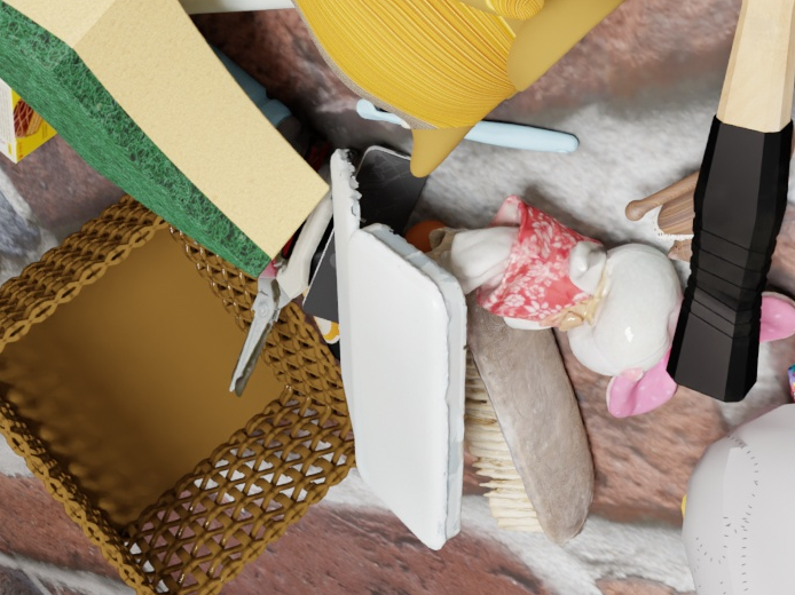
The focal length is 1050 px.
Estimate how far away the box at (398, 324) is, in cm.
66.1
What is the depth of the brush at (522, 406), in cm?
73.0
